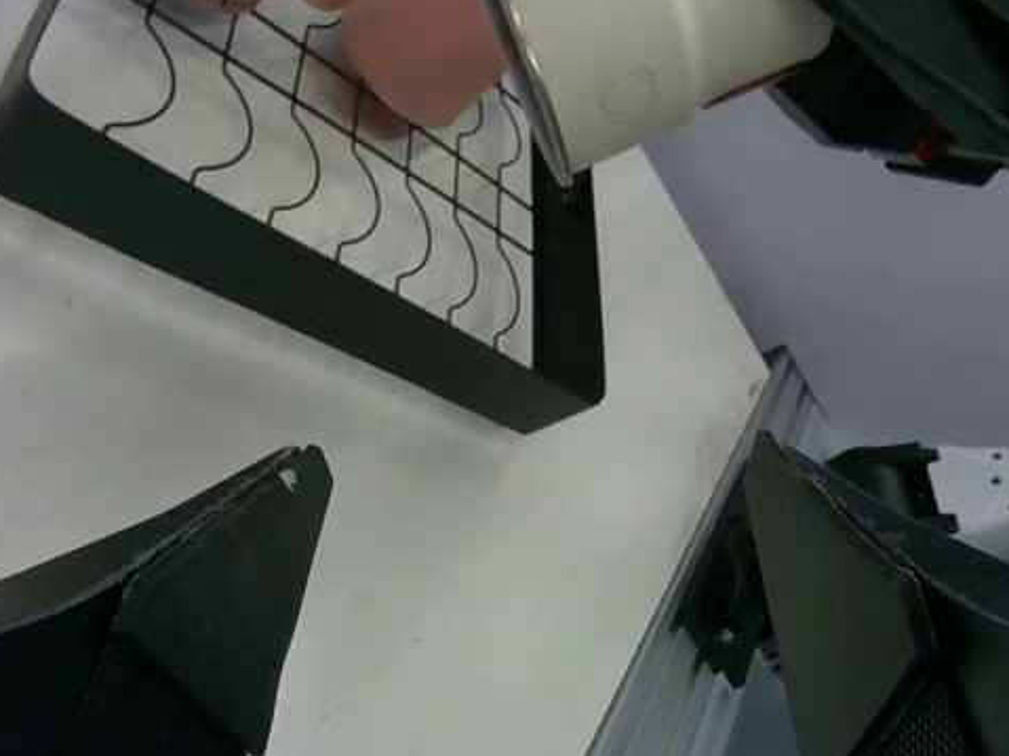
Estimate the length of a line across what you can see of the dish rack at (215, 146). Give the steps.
True span: about 28.9 cm
Edge pixels: (34, 18), (599, 296)
Span in the image = sqrt((599 - 34)^2 + (296 - 18)^2) = 630 px
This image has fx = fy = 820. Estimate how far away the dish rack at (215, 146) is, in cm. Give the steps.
Distance = focal length * true span / span in the image = 820 * 28.9 / 630 = 37.6 cm
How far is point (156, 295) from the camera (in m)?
0.33
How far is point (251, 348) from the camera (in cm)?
35.5
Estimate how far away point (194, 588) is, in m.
0.11
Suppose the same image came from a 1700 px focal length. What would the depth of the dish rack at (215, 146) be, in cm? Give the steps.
Distance = focal length * true span / span in the image = 1700 * 28.9 / 630 = 78.0 cm
